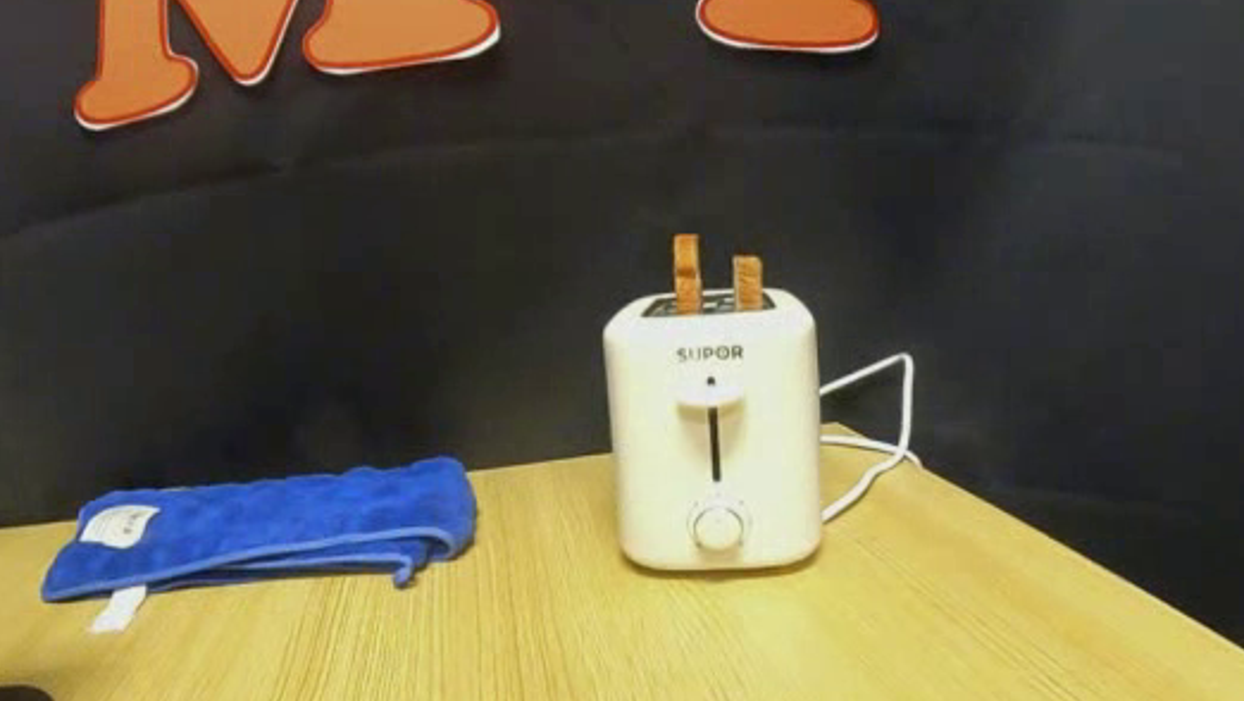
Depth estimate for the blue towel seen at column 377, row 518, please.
Roughly 0.530 m.

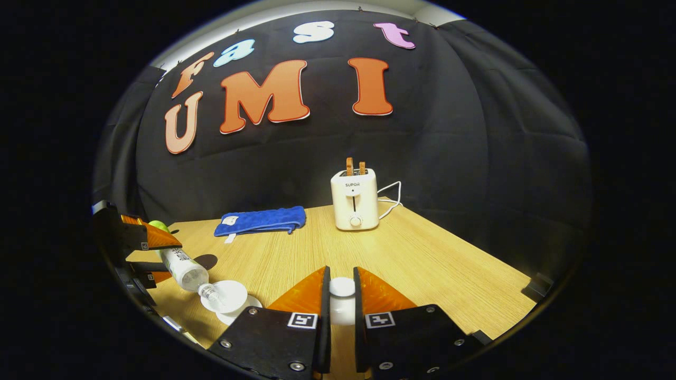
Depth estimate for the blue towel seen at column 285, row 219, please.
Roughly 0.543 m.

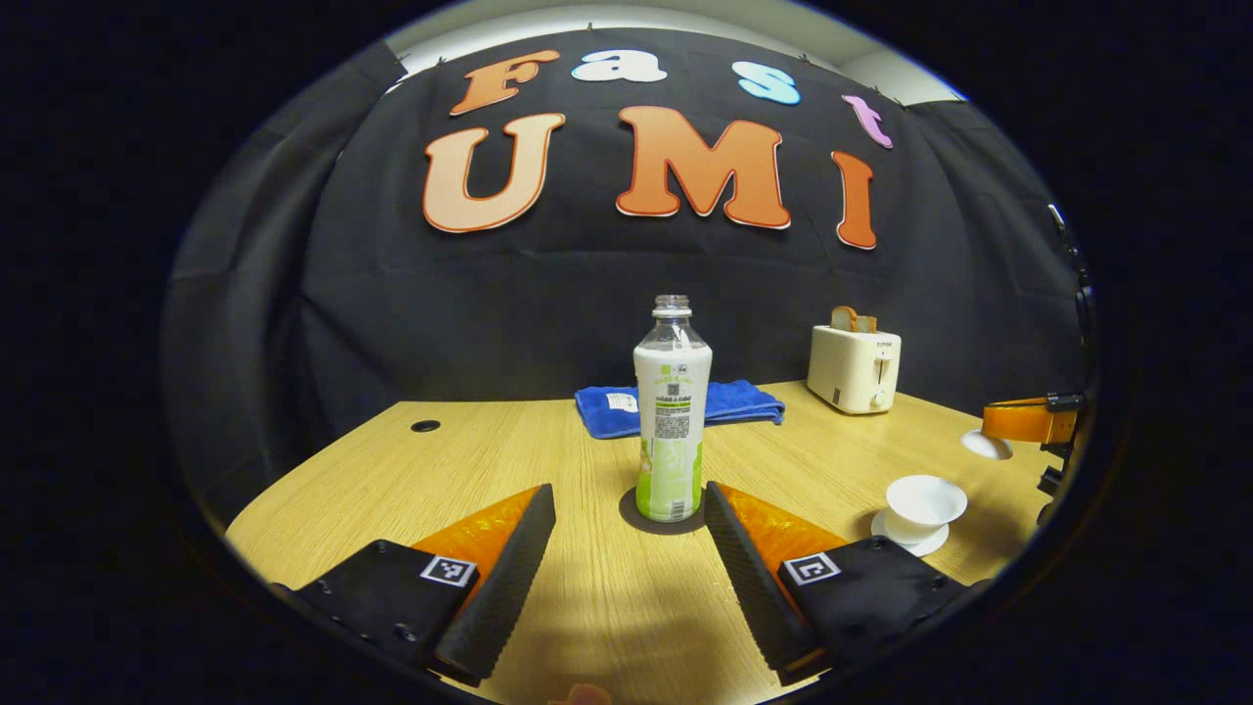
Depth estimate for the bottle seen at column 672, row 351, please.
Roughly 0.216 m.

